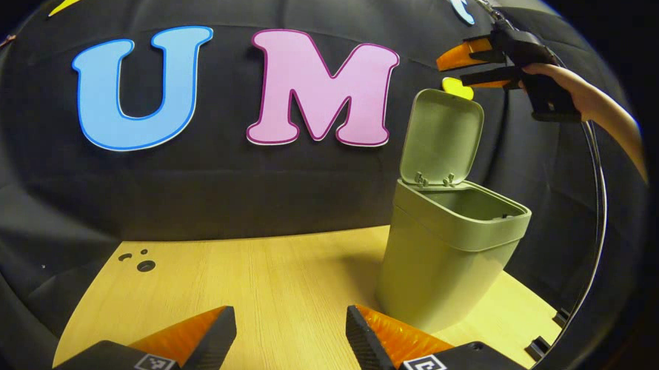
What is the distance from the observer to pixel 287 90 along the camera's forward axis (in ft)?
1.53

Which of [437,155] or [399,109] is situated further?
[399,109]

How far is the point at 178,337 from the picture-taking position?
76 mm

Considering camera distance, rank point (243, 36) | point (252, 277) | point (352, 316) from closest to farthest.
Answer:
point (352, 316)
point (243, 36)
point (252, 277)

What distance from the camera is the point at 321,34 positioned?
0.44 meters

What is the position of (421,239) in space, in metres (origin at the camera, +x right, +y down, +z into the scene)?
(0.143, 0.090, 0.335)

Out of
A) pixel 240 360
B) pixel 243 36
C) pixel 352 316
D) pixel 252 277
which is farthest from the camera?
pixel 252 277

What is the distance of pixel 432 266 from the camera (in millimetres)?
307

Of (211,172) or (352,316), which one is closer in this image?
(352,316)

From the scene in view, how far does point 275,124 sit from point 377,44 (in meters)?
0.36

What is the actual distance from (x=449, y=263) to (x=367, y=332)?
0.23 metres

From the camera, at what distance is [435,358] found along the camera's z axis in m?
0.06

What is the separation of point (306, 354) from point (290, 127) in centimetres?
50.9

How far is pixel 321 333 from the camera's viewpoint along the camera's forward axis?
348mm

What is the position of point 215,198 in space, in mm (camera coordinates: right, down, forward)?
(-273, 34, 520)

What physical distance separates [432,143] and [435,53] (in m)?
0.41

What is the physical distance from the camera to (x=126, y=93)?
0.31m

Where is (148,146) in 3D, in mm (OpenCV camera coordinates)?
(-368, -102, 382)

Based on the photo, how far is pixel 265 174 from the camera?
21.16 inches

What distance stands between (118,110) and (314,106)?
1.400 feet

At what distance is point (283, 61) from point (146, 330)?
2.197 ft

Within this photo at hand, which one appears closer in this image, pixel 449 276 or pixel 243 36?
pixel 449 276

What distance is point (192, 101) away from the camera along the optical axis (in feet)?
1.28
